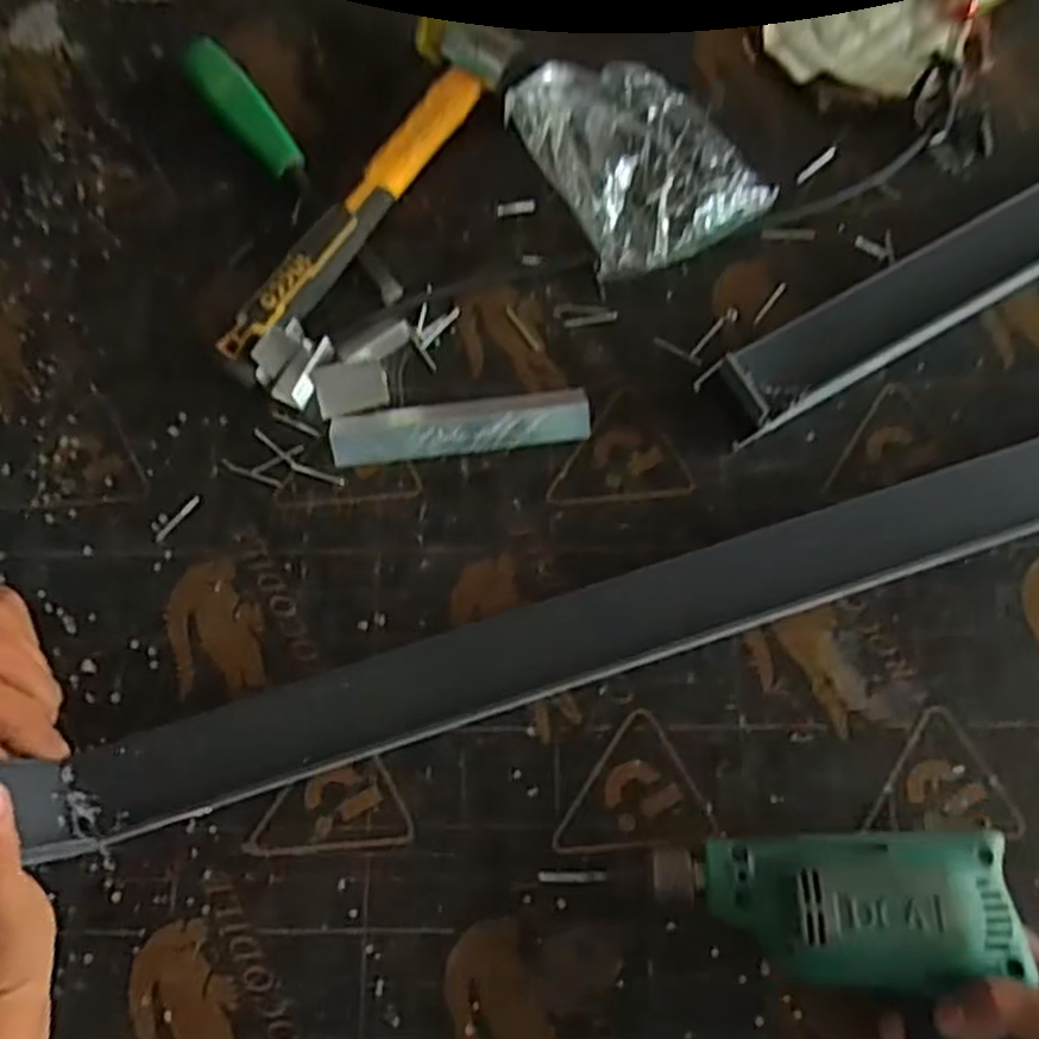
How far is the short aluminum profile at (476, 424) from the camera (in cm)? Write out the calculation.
Endpoints: (330, 443), (590, 414)
True size ≈ 16.1 cm
Apparent size = √((590 − 330)² + (443 − 414)²) = 262 px
Focal length ≈ 900 px
Depth = focal length × true size / apparent size = 900 × 16.1 / 262 = 55.3 cm
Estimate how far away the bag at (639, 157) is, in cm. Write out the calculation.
Endpoints: (549, 61), (672, 265)
True size ≈ 15.5 cm
Apparent size = √((672 − 549)² + (265 − 61)²) = 238 px
Depth = focal length × true size / apparent size = 900 × 15.5 / 238 = 58.6 cm
